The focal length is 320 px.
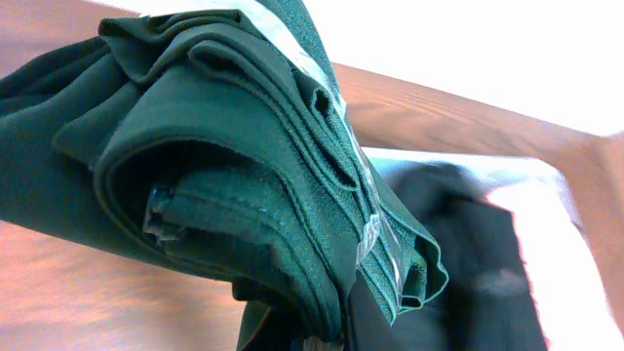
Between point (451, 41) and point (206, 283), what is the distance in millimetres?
491

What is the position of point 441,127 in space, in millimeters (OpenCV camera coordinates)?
(245, -94, 609)

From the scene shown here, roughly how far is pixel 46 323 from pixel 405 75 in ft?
1.947

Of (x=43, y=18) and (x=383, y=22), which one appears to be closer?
(x=43, y=18)

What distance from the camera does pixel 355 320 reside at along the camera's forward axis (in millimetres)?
64

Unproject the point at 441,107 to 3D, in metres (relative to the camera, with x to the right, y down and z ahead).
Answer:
(0.253, -0.136, 0.630)

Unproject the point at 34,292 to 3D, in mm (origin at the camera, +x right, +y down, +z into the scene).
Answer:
(-241, 101, 270)

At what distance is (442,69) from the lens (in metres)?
0.574

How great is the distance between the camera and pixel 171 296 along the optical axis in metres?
0.316

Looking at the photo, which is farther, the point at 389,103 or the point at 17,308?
the point at 389,103

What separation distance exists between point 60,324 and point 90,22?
0.327 m

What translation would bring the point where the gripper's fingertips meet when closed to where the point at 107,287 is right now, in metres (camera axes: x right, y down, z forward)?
(-0.193, 0.071, 0.199)

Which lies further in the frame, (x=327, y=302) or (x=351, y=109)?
(x=351, y=109)

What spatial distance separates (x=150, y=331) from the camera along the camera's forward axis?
0.978 feet

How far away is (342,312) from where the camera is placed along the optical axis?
2.69 inches

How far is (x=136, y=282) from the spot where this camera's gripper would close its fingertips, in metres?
0.281

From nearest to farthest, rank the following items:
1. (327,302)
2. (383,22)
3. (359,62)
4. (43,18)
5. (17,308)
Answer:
(327,302) < (17,308) < (43,18) < (383,22) < (359,62)

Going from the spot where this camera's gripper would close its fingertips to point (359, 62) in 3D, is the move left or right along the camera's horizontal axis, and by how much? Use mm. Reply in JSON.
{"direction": "right", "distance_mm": 76}

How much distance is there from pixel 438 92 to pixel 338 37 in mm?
290

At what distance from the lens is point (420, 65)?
557 mm

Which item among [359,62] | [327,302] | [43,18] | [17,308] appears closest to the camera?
[327,302]

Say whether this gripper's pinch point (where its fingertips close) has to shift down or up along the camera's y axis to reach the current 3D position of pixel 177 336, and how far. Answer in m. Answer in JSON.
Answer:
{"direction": "down", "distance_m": 0.124}

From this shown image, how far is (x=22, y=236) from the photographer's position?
279mm

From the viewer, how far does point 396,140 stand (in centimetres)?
54.0

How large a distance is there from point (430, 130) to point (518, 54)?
0.624ft

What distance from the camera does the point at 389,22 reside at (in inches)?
17.11

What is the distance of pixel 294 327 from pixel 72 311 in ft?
1.027
